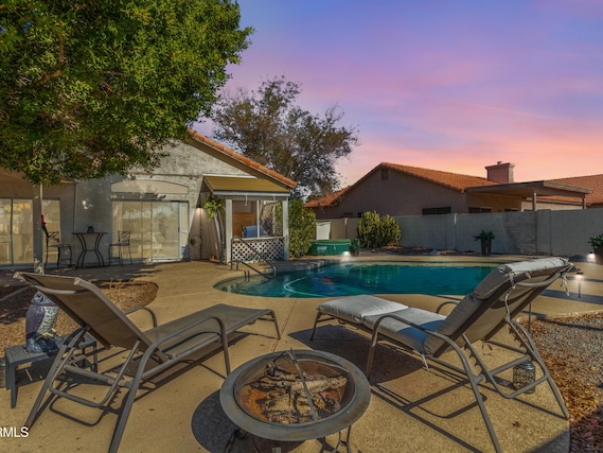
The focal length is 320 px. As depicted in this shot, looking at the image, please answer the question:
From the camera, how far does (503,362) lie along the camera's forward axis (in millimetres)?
3740

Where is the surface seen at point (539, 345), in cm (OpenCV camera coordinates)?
(318, 158, 442)

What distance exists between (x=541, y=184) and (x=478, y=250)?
4333mm

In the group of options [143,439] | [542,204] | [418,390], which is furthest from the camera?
[542,204]

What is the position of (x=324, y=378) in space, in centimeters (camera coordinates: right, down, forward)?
(18, 118, 253)

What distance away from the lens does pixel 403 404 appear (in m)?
2.90

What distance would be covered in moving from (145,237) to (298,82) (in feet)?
59.0

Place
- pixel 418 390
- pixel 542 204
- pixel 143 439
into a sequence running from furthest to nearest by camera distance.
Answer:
1. pixel 542 204
2. pixel 418 390
3. pixel 143 439

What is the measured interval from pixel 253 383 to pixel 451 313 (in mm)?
1761

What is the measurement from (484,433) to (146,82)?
6.60 meters

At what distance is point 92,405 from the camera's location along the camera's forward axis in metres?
2.41

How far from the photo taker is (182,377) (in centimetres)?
338

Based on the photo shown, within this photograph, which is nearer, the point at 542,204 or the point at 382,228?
the point at 382,228

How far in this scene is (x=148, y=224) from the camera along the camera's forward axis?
44.4 ft

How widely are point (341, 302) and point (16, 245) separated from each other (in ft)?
44.3

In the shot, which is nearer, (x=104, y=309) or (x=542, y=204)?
(x=104, y=309)

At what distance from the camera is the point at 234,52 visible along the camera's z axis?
10.4 m

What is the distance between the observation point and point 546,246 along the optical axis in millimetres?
15837

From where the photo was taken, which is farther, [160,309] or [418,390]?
[160,309]

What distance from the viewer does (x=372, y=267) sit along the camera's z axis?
13.8 metres

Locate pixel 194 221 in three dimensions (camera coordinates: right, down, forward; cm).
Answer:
(-477, -24, 1421)

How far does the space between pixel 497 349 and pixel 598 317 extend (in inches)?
121

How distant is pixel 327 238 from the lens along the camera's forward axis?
2301cm
